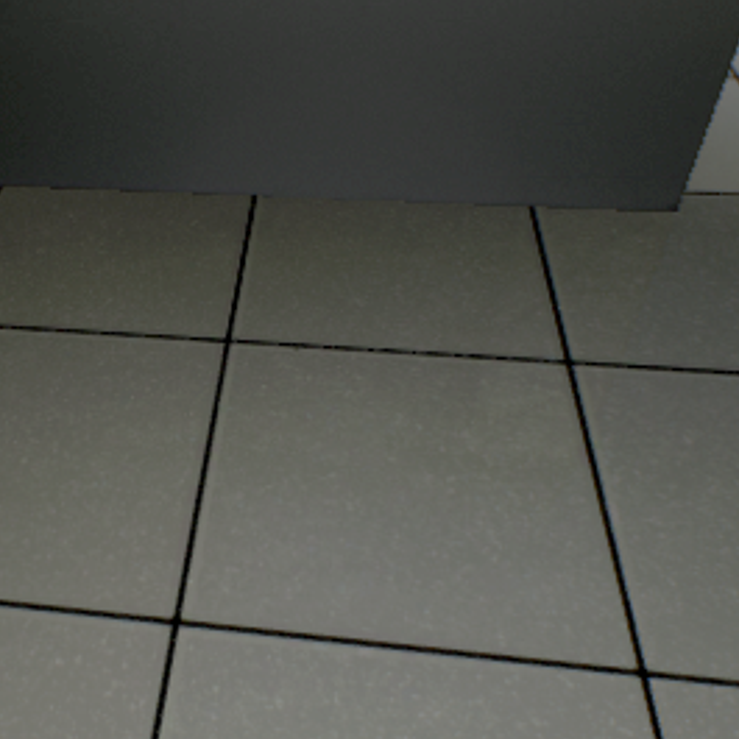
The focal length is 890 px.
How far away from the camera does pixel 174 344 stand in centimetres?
134

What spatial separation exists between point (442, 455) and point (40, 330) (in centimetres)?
64

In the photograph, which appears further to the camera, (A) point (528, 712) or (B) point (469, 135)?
(B) point (469, 135)

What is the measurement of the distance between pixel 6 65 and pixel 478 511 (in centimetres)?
109

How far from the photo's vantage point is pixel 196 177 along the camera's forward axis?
1641 millimetres

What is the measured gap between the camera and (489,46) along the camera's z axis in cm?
151

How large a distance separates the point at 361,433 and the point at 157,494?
11.6 inches

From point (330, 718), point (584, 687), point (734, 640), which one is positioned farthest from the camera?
point (734, 640)

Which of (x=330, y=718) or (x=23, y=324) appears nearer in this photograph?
(x=330, y=718)

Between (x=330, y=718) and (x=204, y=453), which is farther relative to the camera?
(x=204, y=453)

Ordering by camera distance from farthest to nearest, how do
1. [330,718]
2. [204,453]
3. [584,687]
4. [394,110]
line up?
[394,110], [204,453], [584,687], [330,718]

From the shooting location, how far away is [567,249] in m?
1.62

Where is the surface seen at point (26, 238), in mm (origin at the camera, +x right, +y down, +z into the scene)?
(-624, -237, 1525)

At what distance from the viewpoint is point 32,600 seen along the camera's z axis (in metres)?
0.98

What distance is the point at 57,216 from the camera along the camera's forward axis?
159 centimetres

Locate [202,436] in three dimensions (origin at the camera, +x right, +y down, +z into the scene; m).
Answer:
(-0.24, 0.09, 1.21)

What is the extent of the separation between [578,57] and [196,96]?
622 mm

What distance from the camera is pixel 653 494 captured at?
3.99 feet

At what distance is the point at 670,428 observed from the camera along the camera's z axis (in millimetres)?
1312

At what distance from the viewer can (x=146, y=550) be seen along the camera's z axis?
105 centimetres

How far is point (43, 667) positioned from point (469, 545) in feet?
1.71

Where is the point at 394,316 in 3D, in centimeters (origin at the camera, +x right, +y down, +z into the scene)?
(3, -8, 144)

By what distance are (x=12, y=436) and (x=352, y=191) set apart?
80 cm
